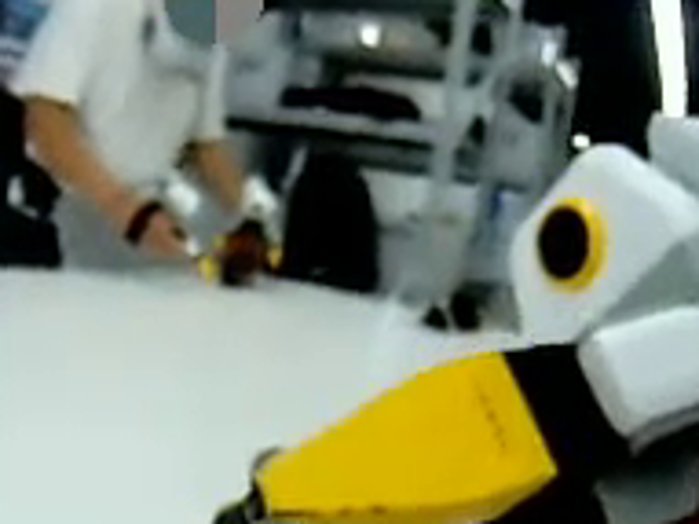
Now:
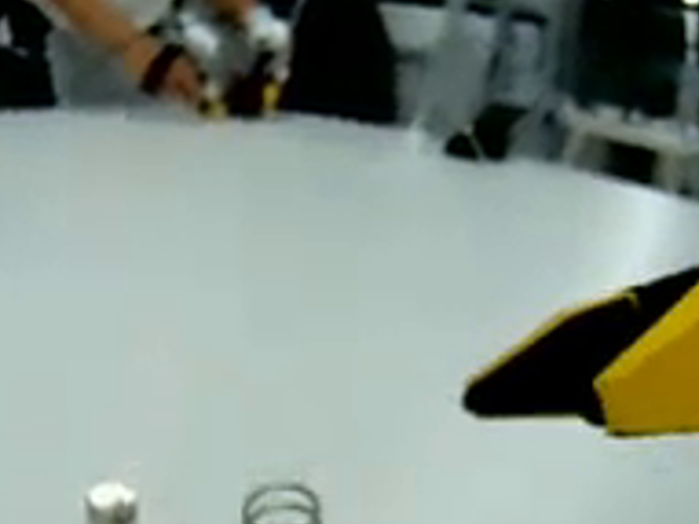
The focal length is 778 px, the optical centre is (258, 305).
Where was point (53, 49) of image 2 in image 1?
[60, 213]
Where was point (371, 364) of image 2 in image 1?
hidden
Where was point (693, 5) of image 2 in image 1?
hidden
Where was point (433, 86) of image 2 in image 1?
[414, 257]
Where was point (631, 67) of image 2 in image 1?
hidden
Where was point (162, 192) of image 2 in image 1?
[163, 358]
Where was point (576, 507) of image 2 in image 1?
out of view
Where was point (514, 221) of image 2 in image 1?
hidden
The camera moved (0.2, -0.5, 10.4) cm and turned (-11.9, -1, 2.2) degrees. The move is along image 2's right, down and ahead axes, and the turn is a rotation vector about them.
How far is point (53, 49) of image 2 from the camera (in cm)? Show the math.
Same point in image 1: (60, 213)
Lens distortion: too large to triangulate
Depth by eye: about 138.2 cm
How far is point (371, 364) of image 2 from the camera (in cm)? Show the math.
Same point in image 1: hidden, so can't triangulate
Depth by eye: about 41.7 cm
